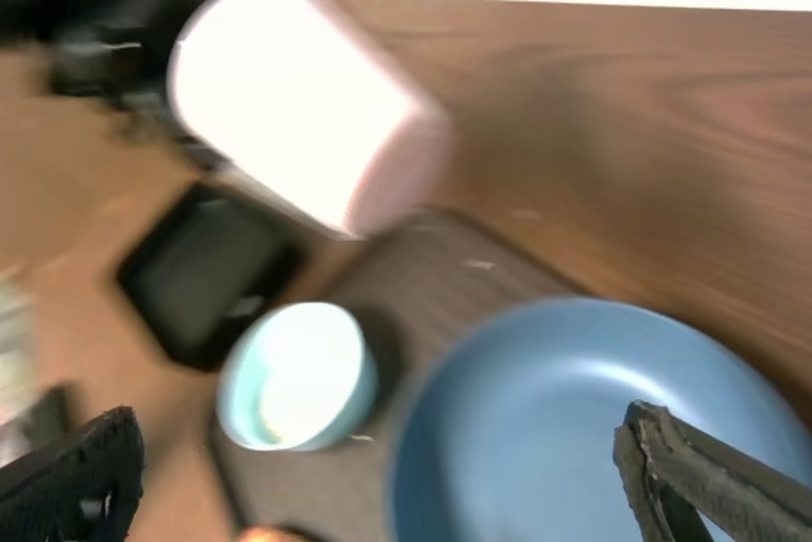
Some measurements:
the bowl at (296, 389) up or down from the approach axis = down
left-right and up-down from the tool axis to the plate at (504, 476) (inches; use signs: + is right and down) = (3.2, 6.7)
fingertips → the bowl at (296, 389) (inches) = 12.8
